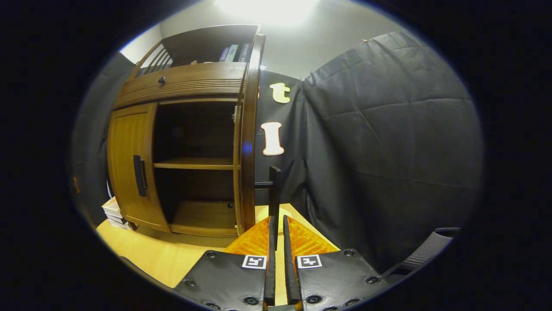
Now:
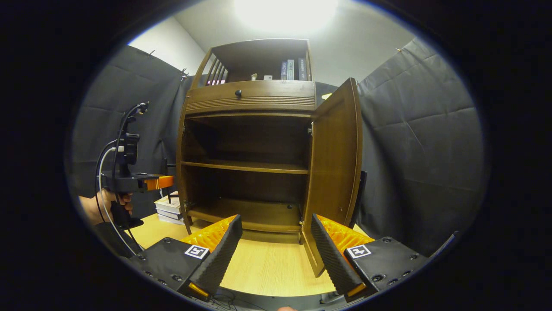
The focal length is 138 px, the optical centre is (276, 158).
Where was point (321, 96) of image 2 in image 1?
[269, 85]
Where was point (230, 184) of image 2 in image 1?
[167, 183]
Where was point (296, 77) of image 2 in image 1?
[234, 61]
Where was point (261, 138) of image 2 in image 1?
[194, 131]
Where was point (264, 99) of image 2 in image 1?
[187, 85]
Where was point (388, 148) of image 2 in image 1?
[339, 138]
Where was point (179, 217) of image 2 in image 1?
[123, 222]
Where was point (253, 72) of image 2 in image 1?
[194, 59]
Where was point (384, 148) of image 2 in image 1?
[334, 139]
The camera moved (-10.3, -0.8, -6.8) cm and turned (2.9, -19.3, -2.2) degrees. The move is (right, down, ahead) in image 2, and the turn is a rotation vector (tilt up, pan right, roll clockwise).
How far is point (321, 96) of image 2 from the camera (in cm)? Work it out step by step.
In image 1: (269, 85)
Lens distortion: too large to triangulate
Estimated depth ≈ 117.1 cm
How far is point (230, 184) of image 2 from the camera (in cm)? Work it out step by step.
In image 1: (167, 183)
Lens distortion: too large to triangulate
Estimated depth ≈ 81.7 cm
